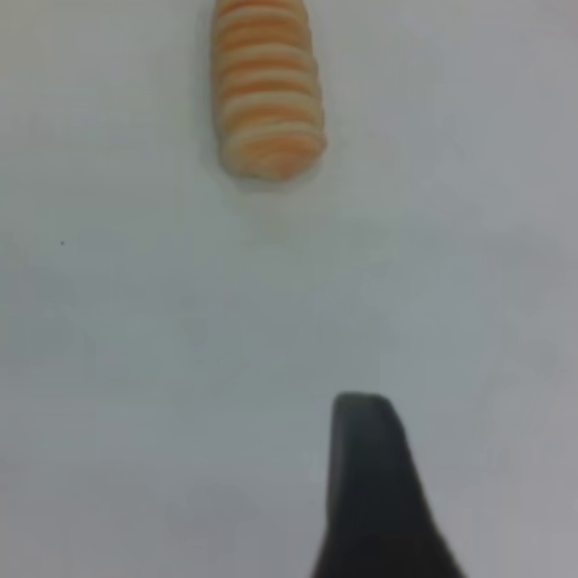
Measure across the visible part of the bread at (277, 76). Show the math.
Actual size ~ 6.0 cm
Edges: (213, 80), (316, 74)
Apparent size = sqrt((316 - 213)**2 + (80 - 74)**2) = 103 px
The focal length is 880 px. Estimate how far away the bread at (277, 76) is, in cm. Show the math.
Distance = focal length * actual size / apparent size = 880 * 6.0 / 103 = 51.3 cm
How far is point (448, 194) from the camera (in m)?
0.520
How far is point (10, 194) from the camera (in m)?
0.490
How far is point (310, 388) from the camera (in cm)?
44.9
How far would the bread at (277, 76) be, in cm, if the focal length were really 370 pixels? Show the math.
Distance = focal length * actual size / apparent size = 370 * 6.0 / 103 = 21.6 cm
